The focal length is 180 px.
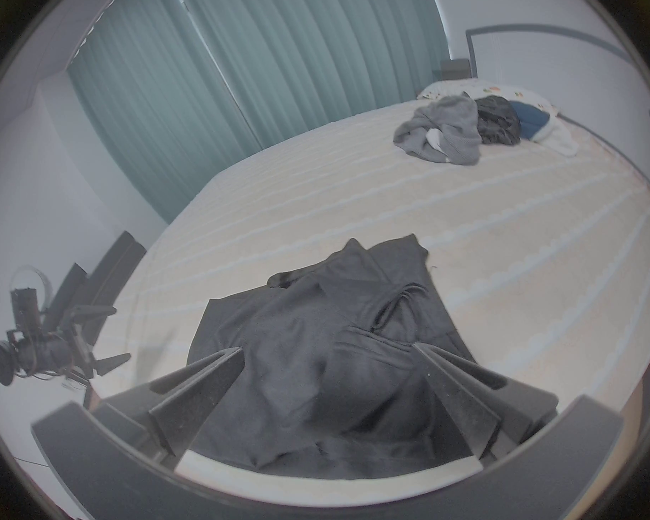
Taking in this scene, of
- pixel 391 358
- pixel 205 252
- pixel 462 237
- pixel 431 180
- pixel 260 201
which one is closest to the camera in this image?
pixel 391 358

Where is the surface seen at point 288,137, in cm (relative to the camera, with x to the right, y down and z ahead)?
(-30.0, -99.8, 132.6)

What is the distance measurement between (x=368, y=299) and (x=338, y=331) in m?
0.042

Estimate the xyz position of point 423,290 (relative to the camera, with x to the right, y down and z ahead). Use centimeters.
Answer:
(9.4, 2.9, 16.3)

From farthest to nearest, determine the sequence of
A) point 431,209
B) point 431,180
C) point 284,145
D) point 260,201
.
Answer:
point 284,145 → point 260,201 → point 431,180 → point 431,209

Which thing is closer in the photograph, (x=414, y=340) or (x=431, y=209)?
(x=414, y=340)

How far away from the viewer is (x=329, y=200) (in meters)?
0.343

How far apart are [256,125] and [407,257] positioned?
1623 millimetres

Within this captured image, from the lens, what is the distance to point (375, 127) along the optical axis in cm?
60.3

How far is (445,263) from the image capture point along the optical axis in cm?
18.3

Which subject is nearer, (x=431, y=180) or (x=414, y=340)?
(x=414, y=340)

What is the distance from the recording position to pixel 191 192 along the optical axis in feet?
5.324

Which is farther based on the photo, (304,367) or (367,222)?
(367,222)

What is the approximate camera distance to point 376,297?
173mm

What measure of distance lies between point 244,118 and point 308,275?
1610 millimetres

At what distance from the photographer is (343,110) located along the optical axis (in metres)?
1.175

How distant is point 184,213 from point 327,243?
935 mm

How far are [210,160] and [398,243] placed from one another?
74.21 inches

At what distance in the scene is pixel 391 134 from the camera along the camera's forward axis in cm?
48.9

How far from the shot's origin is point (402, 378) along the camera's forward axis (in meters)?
0.124

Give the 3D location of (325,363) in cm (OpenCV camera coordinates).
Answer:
(0.0, 9.2, 15.1)

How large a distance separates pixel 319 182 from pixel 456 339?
1.301ft

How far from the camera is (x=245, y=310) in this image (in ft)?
0.716
